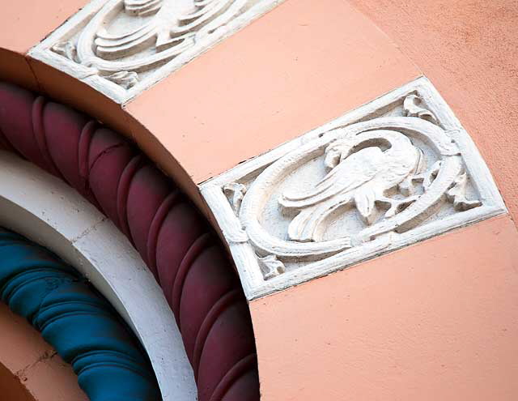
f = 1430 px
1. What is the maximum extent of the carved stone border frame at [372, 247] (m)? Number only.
0.46
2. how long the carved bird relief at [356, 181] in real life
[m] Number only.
0.26
